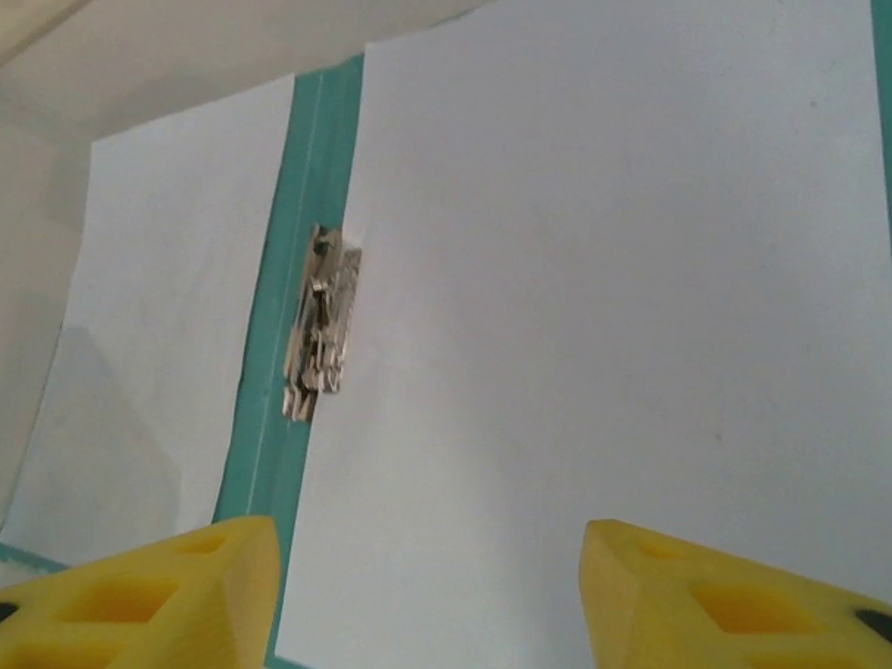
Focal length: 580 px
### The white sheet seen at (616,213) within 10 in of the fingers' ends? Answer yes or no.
Yes

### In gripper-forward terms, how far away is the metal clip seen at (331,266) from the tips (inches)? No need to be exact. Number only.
8

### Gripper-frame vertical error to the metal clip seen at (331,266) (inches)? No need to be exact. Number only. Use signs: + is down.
1

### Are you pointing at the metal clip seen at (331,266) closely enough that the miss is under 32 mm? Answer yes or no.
No

